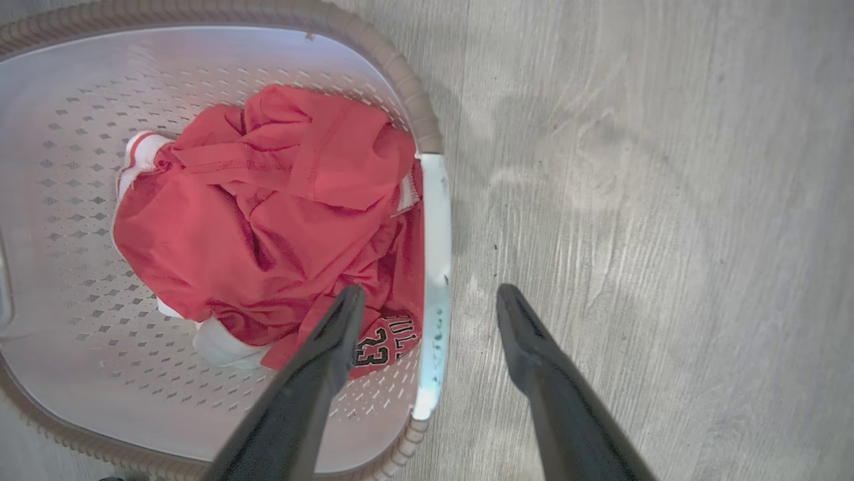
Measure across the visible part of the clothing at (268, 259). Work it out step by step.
Actual size: about 21.1 cm
Edge pixels: (260, 356), (284, 87)
Size in the image = sqrt((284 - 260)^2 + (356 - 87)^2) = 270 px
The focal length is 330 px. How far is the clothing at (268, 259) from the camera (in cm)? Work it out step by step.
Depth = focal length * actual size / size in the image = 330 * 21.1 / 270 = 25.8 cm
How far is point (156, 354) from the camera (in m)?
0.270
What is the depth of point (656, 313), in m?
0.284
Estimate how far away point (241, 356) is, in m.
0.268
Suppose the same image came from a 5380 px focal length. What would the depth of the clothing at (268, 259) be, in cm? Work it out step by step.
Depth = focal length * actual size / size in the image = 5380 * 21.1 / 270 = 420.4 cm
